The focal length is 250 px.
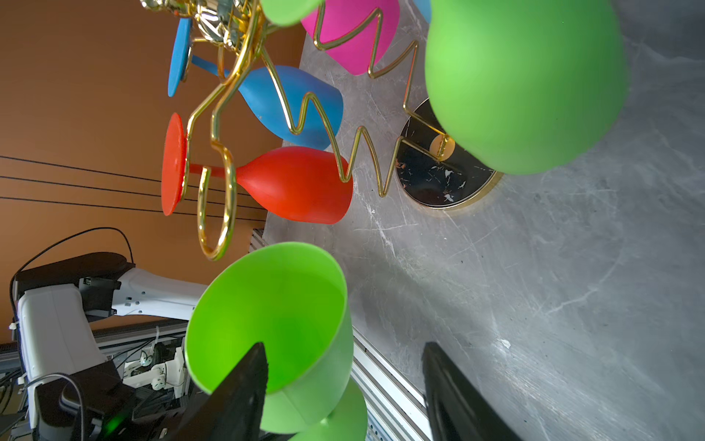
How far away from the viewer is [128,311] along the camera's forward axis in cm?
41.7

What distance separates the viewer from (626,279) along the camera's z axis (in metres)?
0.218

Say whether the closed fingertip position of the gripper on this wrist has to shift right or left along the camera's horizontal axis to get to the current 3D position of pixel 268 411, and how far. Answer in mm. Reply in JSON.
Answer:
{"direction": "left", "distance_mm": 33}

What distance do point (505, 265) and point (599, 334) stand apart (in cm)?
9.0

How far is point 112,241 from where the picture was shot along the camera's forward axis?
59.0 centimetres

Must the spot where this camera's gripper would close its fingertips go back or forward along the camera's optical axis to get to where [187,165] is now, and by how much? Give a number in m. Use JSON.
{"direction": "forward", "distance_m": 0.078}

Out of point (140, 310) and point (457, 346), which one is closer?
point (457, 346)

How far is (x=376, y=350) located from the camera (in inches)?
16.16

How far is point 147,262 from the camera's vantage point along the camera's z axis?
64.6 centimetres

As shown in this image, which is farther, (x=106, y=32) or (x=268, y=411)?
(x=106, y=32)

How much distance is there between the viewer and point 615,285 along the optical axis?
0.223 meters

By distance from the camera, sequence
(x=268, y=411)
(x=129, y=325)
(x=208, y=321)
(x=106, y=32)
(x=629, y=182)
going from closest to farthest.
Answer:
(x=268, y=411)
(x=208, y=321)
(x=629, y=182)
(x=106, y=32)
(x=129, y=325)

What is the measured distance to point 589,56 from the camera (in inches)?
3.91

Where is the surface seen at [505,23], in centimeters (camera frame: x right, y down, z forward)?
(5.9, -6.5, 9.1)

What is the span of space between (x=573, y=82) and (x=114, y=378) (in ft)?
1.446

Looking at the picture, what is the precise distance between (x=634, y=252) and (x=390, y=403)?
34.6cm

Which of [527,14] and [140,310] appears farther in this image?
[140,310]

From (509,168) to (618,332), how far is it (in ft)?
0.658

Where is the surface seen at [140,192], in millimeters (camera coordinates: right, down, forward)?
(-492, -48, 599)

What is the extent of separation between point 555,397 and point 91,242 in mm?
858

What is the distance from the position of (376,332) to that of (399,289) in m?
0.084

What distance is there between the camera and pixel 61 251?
0.539m

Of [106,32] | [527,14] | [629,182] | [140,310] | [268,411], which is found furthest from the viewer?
[106,32]

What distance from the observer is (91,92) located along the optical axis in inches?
19.75

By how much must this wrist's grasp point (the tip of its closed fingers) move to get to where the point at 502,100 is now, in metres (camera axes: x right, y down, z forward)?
(0.069, -0.096, 0.011)

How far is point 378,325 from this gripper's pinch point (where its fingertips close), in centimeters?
34.4

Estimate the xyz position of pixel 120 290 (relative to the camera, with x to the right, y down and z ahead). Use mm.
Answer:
(-369, 119, 407)
